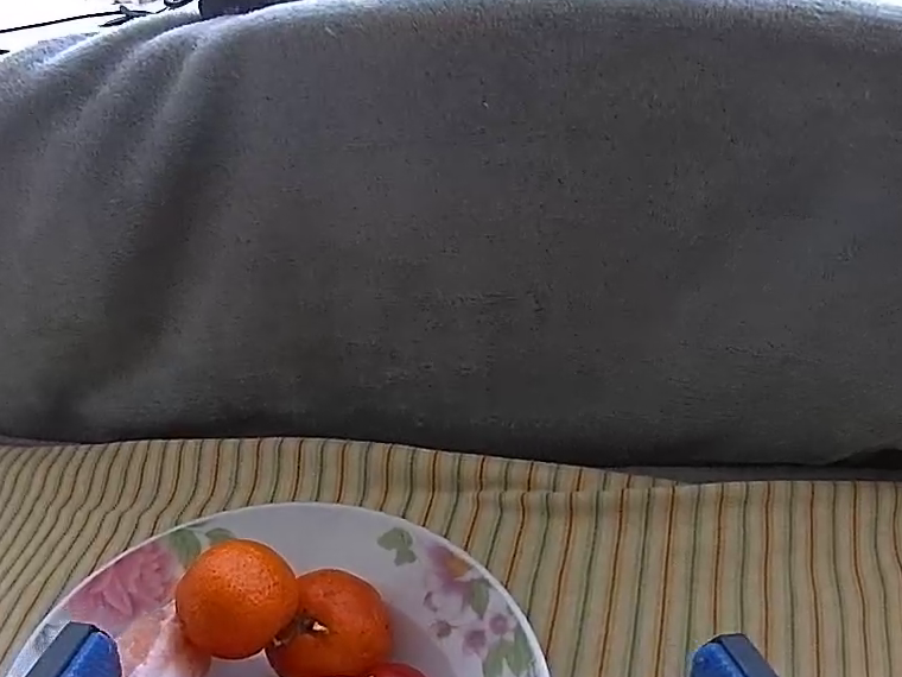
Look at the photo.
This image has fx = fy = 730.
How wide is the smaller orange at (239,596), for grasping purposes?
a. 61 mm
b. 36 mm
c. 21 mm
b
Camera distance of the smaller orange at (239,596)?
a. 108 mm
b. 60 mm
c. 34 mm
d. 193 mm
d
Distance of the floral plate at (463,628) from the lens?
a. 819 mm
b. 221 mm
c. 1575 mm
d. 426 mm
b
